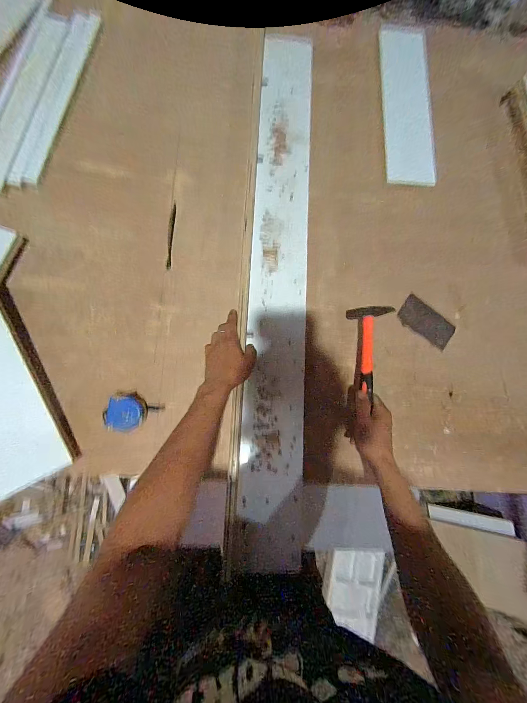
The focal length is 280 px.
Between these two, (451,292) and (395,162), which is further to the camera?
(395,162)

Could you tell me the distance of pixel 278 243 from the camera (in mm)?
610

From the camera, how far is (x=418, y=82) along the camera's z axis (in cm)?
73.5

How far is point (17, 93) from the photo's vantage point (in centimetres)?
61.7

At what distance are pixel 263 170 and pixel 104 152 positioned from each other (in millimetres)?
363

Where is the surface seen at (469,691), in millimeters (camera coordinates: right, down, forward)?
(229, 377, 308)

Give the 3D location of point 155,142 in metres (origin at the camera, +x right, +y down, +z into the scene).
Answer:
(-0.252, -0.490, 0.650)

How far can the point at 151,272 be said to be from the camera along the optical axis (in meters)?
0.598

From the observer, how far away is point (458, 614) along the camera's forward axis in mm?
344

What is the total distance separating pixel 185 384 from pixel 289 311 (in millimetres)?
264

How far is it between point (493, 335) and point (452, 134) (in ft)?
1.905

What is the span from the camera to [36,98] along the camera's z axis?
0.619 m

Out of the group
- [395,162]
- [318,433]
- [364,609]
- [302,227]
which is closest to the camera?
[318,433]

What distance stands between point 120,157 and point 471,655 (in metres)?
1.025

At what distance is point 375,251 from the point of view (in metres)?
0.657

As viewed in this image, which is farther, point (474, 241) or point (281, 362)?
point (474, 241)

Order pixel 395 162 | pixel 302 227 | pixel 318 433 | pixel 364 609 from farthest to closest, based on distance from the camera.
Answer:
pixel 364 609 > pixel 395 162 > pixel 302 227 > pixel 318 433

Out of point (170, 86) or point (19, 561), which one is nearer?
point (170, 86)

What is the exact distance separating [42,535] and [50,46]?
5.394 ft

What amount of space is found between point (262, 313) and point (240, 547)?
0.439 meters

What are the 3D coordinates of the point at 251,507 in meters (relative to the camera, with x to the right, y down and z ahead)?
(-0.023, 0.290, 0.516)

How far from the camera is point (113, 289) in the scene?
0.583 metres

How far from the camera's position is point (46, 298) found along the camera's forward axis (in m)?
0.564
